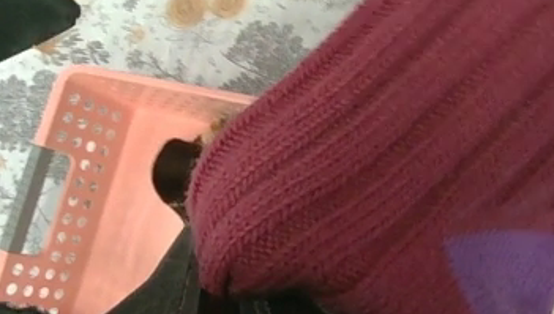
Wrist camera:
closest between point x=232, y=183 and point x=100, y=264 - point x=232, y=183
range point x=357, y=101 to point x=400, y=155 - 1.1 cm
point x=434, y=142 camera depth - 10.8 cm
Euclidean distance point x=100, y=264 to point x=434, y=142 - 46.7 cm
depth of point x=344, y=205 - 10.4 cm
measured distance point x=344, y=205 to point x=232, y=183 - 1.7 cm
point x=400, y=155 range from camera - 10.7 cm
